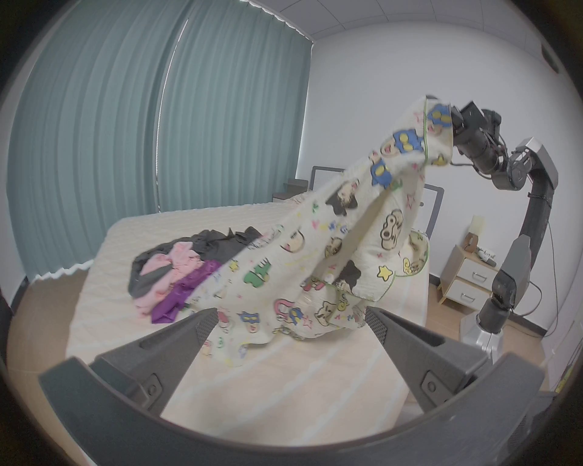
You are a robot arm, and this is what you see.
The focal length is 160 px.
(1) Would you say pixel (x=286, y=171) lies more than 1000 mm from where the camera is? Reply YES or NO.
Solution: YES.
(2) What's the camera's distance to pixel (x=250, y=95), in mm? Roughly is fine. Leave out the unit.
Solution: 1282
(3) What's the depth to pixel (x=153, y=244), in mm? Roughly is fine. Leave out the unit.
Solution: 538
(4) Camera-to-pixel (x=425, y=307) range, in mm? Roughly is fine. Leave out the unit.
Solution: 372
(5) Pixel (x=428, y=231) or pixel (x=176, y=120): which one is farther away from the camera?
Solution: pixel (x=428, y=231)
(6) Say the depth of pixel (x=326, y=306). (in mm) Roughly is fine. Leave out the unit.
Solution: 250
